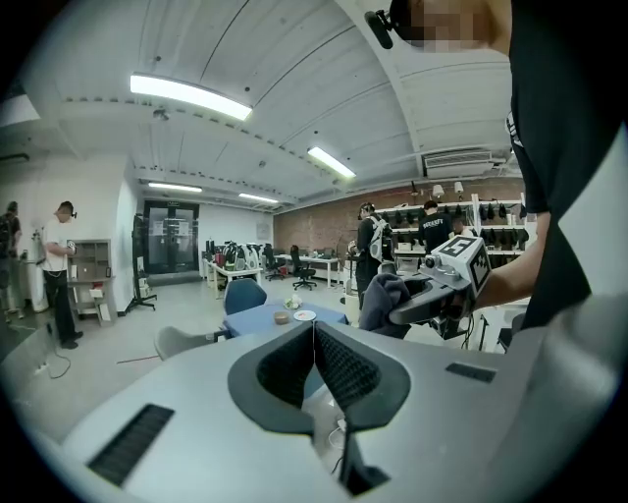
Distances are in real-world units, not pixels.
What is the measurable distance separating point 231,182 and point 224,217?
2022mm

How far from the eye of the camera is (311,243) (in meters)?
5.275

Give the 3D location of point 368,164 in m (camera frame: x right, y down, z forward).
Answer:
(1.262, -1.966, 3.068)

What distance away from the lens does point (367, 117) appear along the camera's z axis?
1696 millimetres

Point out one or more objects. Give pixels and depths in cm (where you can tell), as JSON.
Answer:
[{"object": "standing person", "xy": [59, 270]}, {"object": "brick back wall", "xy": [324, 222], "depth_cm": 491.5}]

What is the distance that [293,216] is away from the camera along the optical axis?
19.088ft

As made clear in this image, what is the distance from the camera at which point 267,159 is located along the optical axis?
9.356 feet

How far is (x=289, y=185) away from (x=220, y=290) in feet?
12.075

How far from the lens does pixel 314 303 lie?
9.928 ft

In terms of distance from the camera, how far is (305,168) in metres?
2.990

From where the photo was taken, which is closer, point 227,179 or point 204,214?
point 227,179

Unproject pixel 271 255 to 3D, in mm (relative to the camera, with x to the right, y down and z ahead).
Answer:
(-1490, 236, 5056)

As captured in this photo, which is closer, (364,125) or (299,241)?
(364,125)

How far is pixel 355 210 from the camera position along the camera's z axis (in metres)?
4.208

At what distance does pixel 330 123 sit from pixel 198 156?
8.590 feet

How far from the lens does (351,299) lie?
86.74 inches

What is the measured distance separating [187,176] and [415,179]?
5.683m

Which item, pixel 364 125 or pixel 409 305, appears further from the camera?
pixel 364 125
